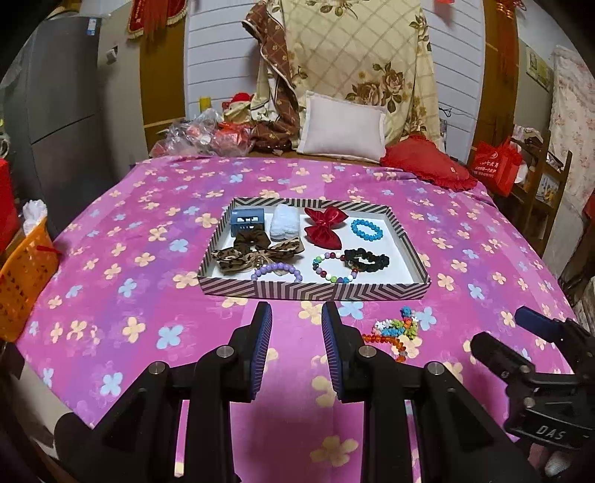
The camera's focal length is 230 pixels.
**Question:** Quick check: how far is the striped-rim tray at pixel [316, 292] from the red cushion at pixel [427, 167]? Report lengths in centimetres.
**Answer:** about 75.5cm

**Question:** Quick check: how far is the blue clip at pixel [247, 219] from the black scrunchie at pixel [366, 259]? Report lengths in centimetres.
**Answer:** about 23.0cm

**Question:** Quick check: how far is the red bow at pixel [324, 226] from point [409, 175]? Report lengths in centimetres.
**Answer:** about 51.3cm

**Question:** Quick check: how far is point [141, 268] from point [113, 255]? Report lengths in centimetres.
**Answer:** about 9.9cm

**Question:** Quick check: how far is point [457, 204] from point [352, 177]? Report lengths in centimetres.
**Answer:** about 36.8cm

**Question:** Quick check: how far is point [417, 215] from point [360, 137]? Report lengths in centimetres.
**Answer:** about 58.1cm

